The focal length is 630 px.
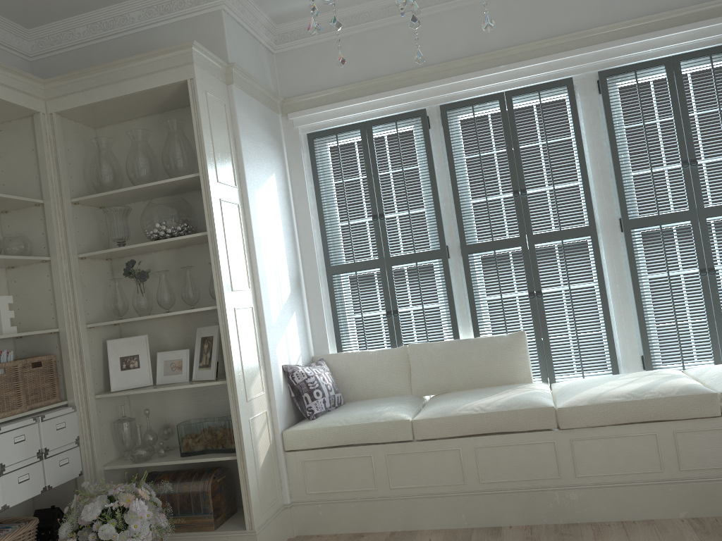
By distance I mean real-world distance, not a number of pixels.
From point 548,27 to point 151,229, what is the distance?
2814 millimetres

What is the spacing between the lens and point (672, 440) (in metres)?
3.17

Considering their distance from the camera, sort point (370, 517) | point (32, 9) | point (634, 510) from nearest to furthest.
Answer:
1. point (634, 510)
2. point (370, 517)
3. point (32, 9)

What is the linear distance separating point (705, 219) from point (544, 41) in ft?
4.92

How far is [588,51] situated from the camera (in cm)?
398

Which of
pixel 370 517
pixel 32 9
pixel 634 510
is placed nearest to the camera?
pixel 634 510

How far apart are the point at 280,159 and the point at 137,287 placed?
1332mm

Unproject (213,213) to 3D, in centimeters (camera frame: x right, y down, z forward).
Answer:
(-79, -31, 334)

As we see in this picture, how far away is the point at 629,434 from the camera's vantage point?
3216 mm

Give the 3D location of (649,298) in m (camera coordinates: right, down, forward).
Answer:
(1.79, 0.17, 3.89)

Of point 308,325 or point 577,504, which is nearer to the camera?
point 577,504

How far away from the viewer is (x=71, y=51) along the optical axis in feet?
13.3

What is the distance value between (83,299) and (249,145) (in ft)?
4.39

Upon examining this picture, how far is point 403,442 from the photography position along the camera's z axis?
11.6 ft

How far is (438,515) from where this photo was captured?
11.3ft

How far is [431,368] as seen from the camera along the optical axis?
4080mm

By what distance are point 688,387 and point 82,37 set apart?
4.10 metres

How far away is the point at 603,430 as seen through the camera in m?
3.25

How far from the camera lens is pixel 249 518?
3.29m

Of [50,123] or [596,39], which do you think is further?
[596,39]

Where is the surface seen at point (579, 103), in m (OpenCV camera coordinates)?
(1.42, -1.09, 4.07)

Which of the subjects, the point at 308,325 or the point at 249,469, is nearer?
the point at 249,469

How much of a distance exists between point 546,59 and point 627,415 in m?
2.28
